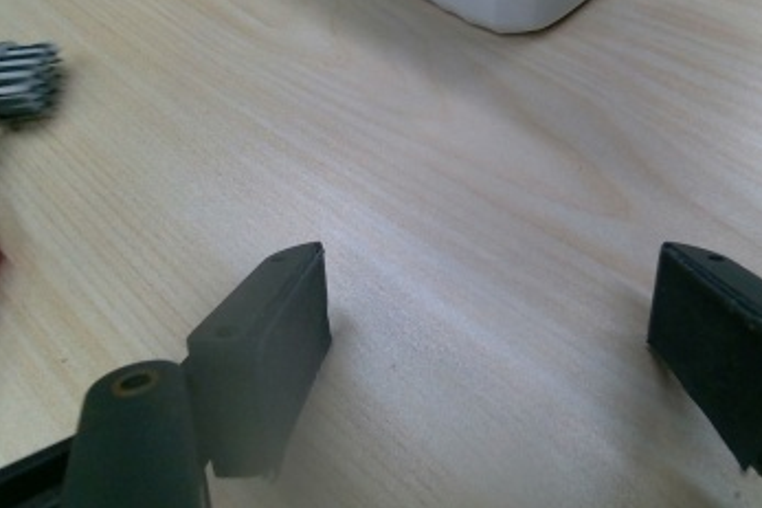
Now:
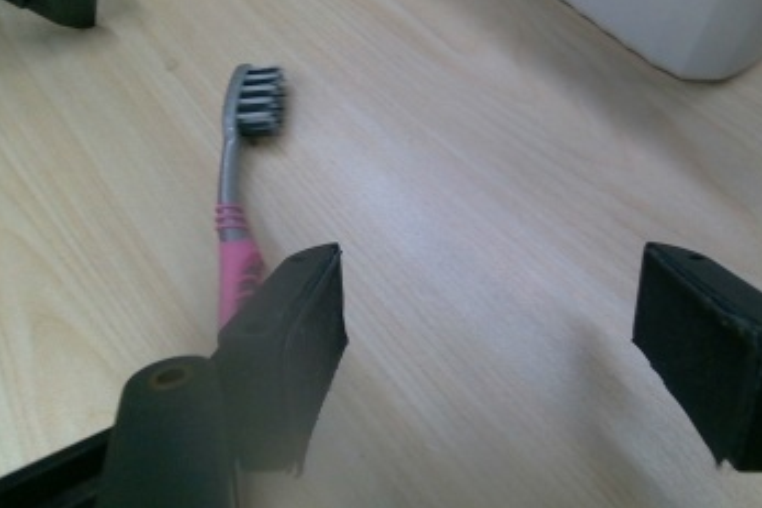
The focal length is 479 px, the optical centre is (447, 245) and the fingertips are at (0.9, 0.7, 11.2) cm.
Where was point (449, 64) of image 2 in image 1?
[258, 38]
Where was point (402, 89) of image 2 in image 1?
[204, 63]
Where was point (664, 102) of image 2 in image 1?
[483, 56]
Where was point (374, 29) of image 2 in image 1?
[178, 10]
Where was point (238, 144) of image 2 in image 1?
out of view
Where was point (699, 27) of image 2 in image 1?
out of view
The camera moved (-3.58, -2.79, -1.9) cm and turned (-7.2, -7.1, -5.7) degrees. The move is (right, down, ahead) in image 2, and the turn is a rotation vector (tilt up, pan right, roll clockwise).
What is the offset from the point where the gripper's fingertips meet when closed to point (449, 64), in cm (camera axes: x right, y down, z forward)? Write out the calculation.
Same point in image 1: (258, 38)
Lens distortion: small
Without the rotation = (258, 38) rotated by (7.2, 7.1, 5.7) degrees = (338, -44)
Parallax in x = 338 - 449 = -111 px
Pixels from centre = 338 - 447 = -109 px
Depth = (focal length × move right - pixels from centre × move ahead) / parallax = (479 × (-3.58) - (-109) × (-1.9)) / (-111) = (-1714.82 - 207.1) / (-111) = -1921.92 / (-111) = 17.3 cm
Right of the camera = (x - centre x) × depth / focal length = (449 - 447) × 17.3 / 479 = 0.1 cm
Down from the camera = (y - centre y) × depth / focal length = (64 - 245) × 17.3 / 479 = -6.5 cm
From the fingertips = (right, down, depth) - fingertips = (0.1, -6.5, 17.3) - (0.9, 0.7, 11.2) = (-0.8, -7.2, 6.1) cm
Between the fingers? no
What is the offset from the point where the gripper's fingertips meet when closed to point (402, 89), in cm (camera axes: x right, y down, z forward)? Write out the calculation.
Same point in image 1: (204, 63)
Lens distortion: small
Without the rotation = (204, 63) rotated by (7.2, 7.1, 5.7) degrees = (285, -19)
Parallax in x = 285 - 402 = -117 px
Pixels from centre = 285 - 447 = -162 px
Depth = (focal length × move right - pixels from centre × move ahead) / parallax = (479 × (-3.58) - (-162) × (-1.9)) / (-117) = (-1714.82 - 307.8) / (-117) = -2022.62 / (-117) = 17.3 cm
Right of the camera = (x - centre x) × depth / focal length = (402 - 447) × 17.3 / 479 = -1.6 cm
Down from the camera = (y - centre y) × depth / focal length = (89 - 245) × 17.3 / 479 = -5.6 cm
From the fingertips = (right, down, depth) - fingertips = (-1.6, -5.6, 17.3) - (0.9, 0.7, 11.2) = (-2.5, -6.3, 6.1) cm
Between the fingers? no
